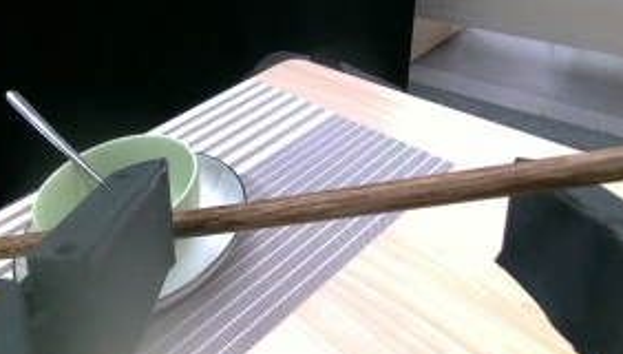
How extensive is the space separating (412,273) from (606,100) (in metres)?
1.557

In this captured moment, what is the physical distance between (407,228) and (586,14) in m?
1.303

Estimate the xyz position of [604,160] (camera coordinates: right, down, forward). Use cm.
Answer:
(4.5, -0.3, 7.5)

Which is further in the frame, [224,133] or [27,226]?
[224,133]

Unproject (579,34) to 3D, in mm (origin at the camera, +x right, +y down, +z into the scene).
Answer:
(781, -416, 1398)

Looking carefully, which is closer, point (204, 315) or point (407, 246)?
point (204, 315)

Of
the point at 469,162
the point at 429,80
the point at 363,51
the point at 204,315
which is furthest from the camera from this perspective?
the point at 429,80

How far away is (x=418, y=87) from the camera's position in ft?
6.102

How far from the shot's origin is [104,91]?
1.401 meters

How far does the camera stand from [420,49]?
200.1 centimetres

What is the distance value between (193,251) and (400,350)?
0.164 m

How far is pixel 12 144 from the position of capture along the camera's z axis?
125.6 cm

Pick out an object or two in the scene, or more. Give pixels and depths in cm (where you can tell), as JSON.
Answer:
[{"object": "chopstick", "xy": [405, 193]}, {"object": "saucer", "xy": [222, 184], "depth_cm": 41.1}]

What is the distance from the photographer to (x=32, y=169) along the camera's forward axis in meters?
1.325

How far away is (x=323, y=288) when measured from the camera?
1.127ft

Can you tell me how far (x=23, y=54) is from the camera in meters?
1.188

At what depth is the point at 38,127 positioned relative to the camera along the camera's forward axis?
1.232 feet

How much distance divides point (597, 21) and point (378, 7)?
611 mm
